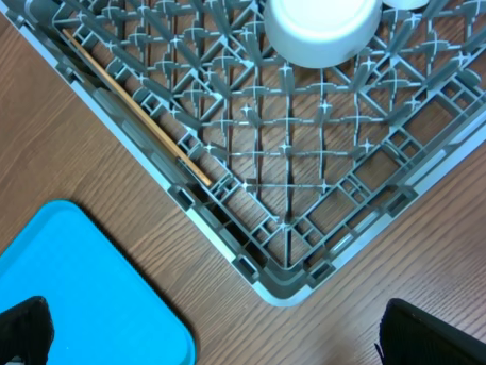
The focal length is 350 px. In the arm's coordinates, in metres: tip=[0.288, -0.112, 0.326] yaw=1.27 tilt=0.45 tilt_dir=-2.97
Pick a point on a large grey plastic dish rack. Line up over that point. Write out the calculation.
Large grey plastic dish rack: at (285, 272)
Going straight down, the gripper lands at: (275, 211)
Gap right in the image ≈ 0.013 m
Gap up in the image ≈ -0.067 m
Image right, in the arm's axes = (cos(yaw), sin(yaw)) = (cos(1.27), sin(1.27)) = (0.296, 0.955)
Image up, in the arm's axes = (-sin(yaw), cos(yaw)) = (-0.955, 0.296)
Move = gap right × image right + gap up × image up = 0.013 × (0.296, 0.955) + (-0.067) × (-0.955, 0.296) = (0.068, -0.007) m
Goal = tip + move = (0.288, -0.112) + (0.068, -0.007) = (0.356, -0.119) m
Length of the move = √(0.068² + (-0.007)²) = 0.068 m
Already lined up (within 0.02 m)? 0.068 ≥ 0.02, so no
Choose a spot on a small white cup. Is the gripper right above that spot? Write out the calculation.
Small white cup: at (318, 30)
Going straight down, the gripper lands at: (275, 211)
Gap right in the image ≈ 0.042 m
Gap up in the image ≈ 0.175 m
Image right, in the arm's axes = (cos(yaw), sin(yaw)) = (cos(1.27), sin(1.27)) = (0.296, 0.955)
Image up, in the arm's axes = (-sin(yaw), cos(yaw)) = (-0.955, 0.296)
Move = gap right × image right + gap up × image up = 0.042 × (0.296, 0.955) + 0.175 × (-0.955, 0.296) = (-0.155, 0.092) m
Goal = tip + move = (0.288, -0.112) + (-0.155, 0.092) = (0.133, -0.020) m
Length of the move = √((-0.155)² + 0.092²) = 0.180 m
Lined up (within 0.02 m)? 0.180 ≥ 0.02, so no
